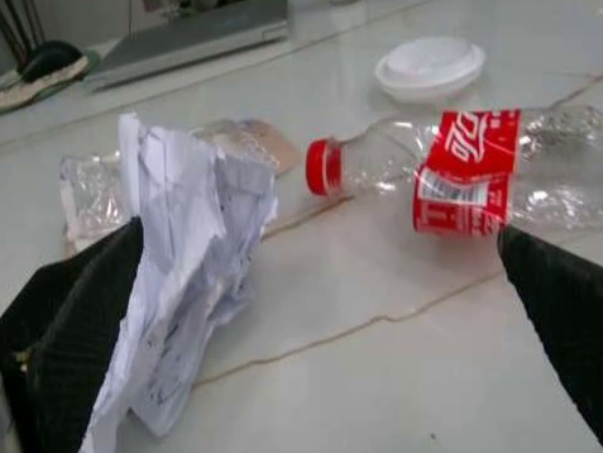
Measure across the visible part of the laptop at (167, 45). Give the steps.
True size ~ 29.7 cm
Opposite edges: (99, 64), (286, 13)
Size in pixels = sqrt((286 - 99)**2 + (64 - 13)**2) = 194 px
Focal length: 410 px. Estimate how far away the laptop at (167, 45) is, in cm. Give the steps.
Distance from the camera = focal length * true size / size in pixels = 410 * 29.7 / 194 = 62.8 cm
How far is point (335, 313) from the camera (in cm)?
23.5
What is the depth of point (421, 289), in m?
0.232
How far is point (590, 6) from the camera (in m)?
0.421
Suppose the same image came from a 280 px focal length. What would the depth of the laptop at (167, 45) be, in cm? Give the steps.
Distance from the camera = focal length * true size / size in pixels = 280 * 29.7 / 194 = 42.9 cm
